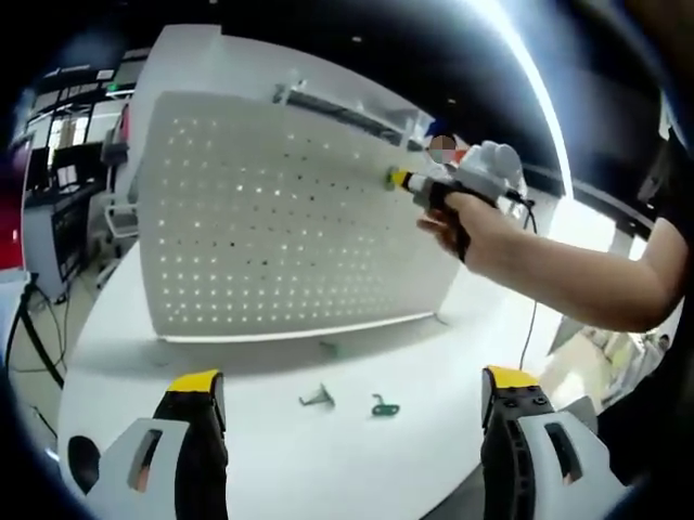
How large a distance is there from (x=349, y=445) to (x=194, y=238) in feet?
1.121

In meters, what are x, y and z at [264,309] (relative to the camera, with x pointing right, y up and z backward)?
(-0.142, -0.072, -0.356)

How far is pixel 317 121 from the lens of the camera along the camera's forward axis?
26.2 cm

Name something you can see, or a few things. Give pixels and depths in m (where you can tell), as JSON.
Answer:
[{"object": "small green plastic hook", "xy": [384, 407], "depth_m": 0.294}, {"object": "white worktop", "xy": [260, 455]}, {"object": "small grey metal hook", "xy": [318, 399], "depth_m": 0.301}, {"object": "white perforated metal mounting plate", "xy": [271, 217], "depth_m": 0.296}]

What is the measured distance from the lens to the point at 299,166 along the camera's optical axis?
28.3cm

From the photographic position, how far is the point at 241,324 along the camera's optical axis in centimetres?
34.6

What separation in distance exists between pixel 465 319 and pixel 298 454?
2.128ft

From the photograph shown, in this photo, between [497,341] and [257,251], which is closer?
[257,251]

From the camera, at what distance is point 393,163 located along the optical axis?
350 millimetres

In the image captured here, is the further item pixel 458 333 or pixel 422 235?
pixel 458 333

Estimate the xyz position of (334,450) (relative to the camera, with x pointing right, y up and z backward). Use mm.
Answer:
(-21, -237, -226)

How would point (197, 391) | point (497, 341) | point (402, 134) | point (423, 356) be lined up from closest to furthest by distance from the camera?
point (197, 391)
point (423, 356)
point (497, 341)
point (402, 134)

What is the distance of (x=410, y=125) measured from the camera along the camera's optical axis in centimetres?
246.2

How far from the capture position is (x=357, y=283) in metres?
0.433

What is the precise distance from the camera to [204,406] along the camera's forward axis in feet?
0.209

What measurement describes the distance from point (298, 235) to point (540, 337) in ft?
3.220

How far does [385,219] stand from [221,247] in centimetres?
27.1

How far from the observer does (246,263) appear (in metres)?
0.308
